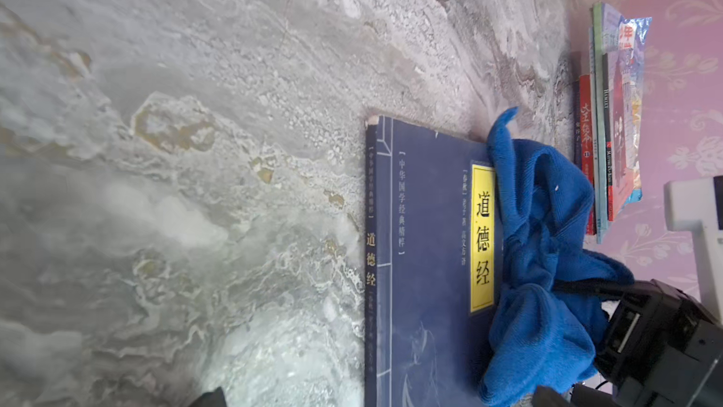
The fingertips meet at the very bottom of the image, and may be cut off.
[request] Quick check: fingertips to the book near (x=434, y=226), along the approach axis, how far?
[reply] 10.1 cm more.
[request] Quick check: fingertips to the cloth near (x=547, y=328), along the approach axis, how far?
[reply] 8.0 cm more.
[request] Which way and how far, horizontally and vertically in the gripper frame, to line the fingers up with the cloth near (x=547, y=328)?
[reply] Move 10.0 cm to the right and 4.8 cm down.
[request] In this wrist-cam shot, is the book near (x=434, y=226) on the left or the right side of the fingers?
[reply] Right, as far as I can tell.
